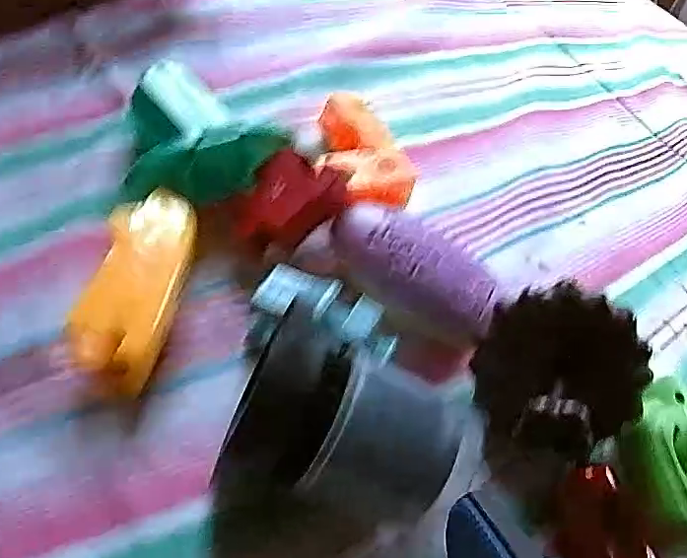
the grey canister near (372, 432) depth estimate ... 0.15 m
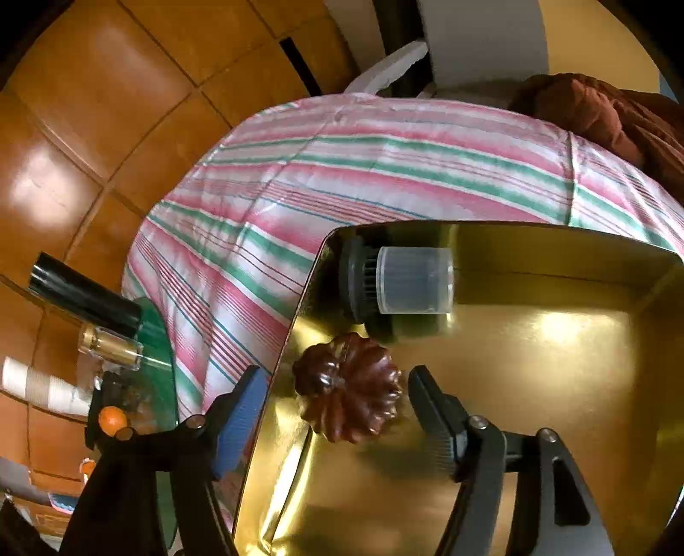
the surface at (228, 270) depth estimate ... 0.26 m
